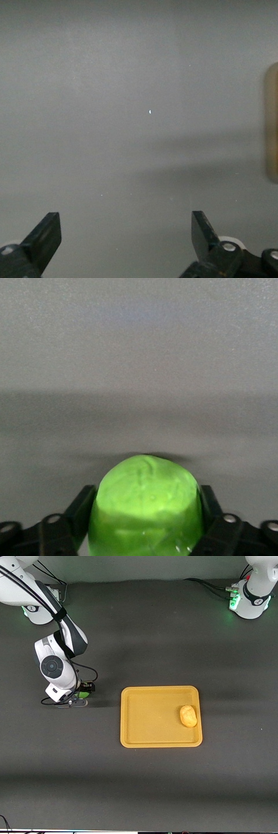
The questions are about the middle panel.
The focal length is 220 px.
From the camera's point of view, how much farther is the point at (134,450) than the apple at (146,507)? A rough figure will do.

approximately 5 cm

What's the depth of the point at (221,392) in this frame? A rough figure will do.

approximately 15 cm

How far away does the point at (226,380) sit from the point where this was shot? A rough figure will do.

approximately 15 cm

